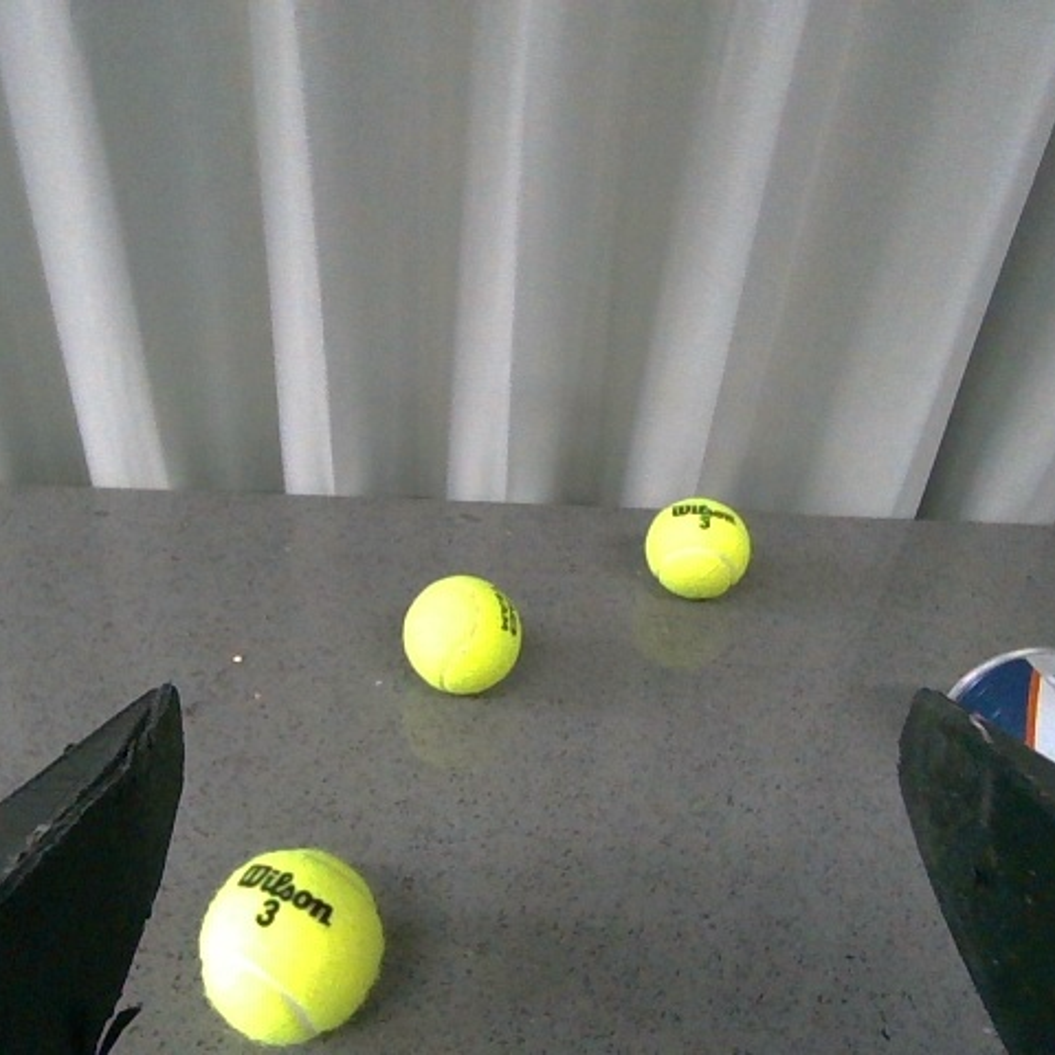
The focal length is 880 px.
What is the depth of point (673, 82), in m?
0.554
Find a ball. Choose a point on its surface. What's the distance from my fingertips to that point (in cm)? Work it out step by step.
Where the fingertips would meet: pixel (530, 725), depth ≈ 10.2 cm
Ball: pixel (291, 933), depth ≈ 30.4 cm
Ahead = object depth − fingertip depth = 30.4 − 10.2 = 20.2 cm
Right of the fingertips ≈ -6.6 cm
Down from the fingertips ≈ 11.5 cm
Distance = √(ahead² + right² + down²) = √(20.2² + (-6.6)² + 11.5²) = 24.2 cm
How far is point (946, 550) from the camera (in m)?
0.687
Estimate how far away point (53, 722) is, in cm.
46.8
